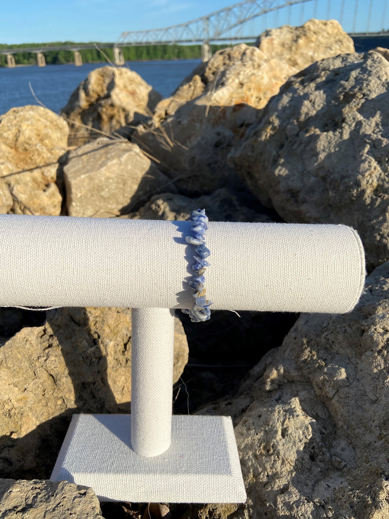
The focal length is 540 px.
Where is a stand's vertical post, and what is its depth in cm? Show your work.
Position in the image: (152, 380)
Edge pixels: (150, 455), (153, 308)
Apparent size = √((153 − 150)² + (455 − 308)²) = 147 px
Physical size ≈ 9.6 cm
Distance = focal length × physical size ÷ apparent size = 540 × 9.6 ÷ 147 = 35.3 cm
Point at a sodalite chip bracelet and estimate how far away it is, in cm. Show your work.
Position in the image: (199, 267)
Edge pixels: (198, 209), (199, 321)
Apparent size = √((199 − 198)² + (321 − 209)²) = 112 px
Physical size ≈ 6.2 cm
Distance = focal length × physical size ÷ apparent size = 540 × 6.2 ÷ 112 = 29.9 cm
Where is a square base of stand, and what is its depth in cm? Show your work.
Position in the image: (157, 475)
Edge pixels: (58, 456), (240, 467)
Apparent size = √((240 − 58)² + (467 − 456)²) = 182 px
Physical size ≈ 12.1 cm
Distance = focal length × physical size ÷ apparent size = 540 × 12.1 ÷ 182 = 35.9 cm
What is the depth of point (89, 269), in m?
0.295
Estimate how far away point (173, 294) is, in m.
0.304
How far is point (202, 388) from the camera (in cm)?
50.8
